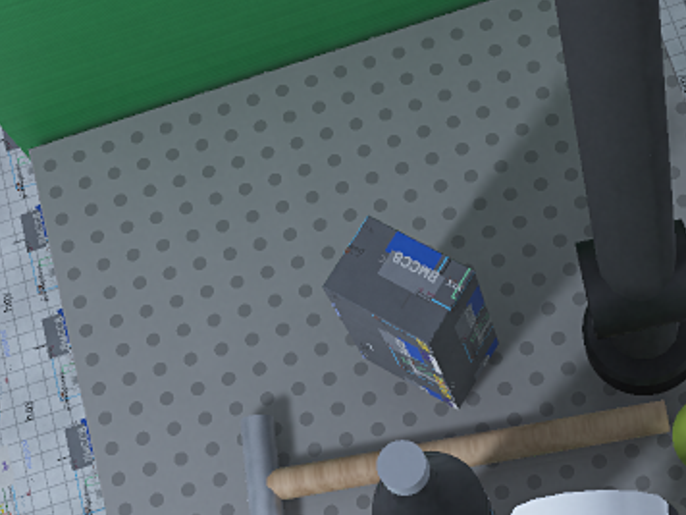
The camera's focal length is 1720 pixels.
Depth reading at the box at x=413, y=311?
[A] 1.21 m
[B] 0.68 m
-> A
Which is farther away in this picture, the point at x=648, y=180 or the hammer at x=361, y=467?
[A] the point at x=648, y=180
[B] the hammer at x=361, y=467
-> B
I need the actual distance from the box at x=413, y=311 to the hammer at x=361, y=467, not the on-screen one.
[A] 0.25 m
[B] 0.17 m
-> B
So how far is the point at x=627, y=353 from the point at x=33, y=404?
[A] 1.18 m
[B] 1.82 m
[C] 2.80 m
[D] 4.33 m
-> A
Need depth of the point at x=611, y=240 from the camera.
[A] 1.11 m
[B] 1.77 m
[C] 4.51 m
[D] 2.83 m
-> A
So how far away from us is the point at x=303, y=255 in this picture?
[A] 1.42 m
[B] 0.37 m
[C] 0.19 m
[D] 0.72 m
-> A
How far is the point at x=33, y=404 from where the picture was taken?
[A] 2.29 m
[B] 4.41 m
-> A
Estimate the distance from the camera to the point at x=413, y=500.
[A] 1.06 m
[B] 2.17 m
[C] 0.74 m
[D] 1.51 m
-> A
